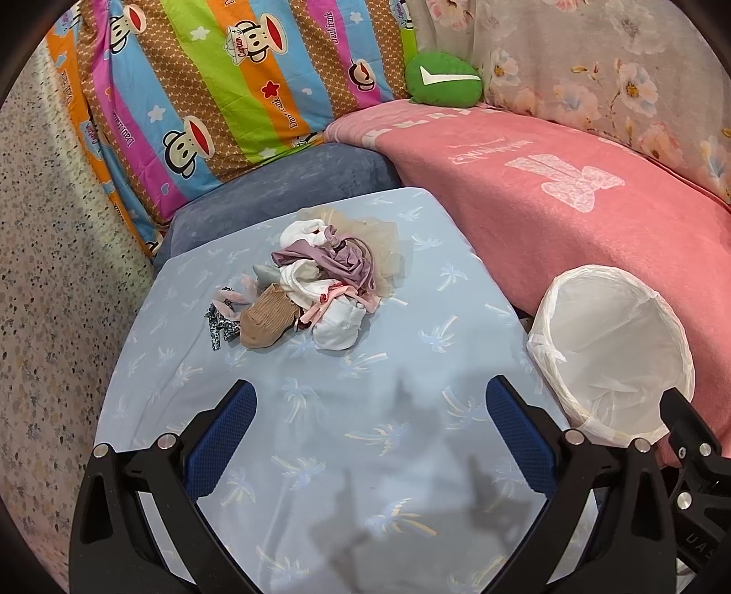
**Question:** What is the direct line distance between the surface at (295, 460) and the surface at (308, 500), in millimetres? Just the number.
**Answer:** 42

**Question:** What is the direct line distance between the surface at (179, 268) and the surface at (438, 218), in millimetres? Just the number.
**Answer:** 574

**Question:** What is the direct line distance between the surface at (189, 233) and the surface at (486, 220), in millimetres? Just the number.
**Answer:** 764

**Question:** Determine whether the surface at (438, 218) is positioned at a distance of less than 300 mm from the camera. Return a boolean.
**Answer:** false

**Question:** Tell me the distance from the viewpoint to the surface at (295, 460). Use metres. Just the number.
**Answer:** 0.23

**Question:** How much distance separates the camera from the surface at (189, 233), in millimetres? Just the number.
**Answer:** 661

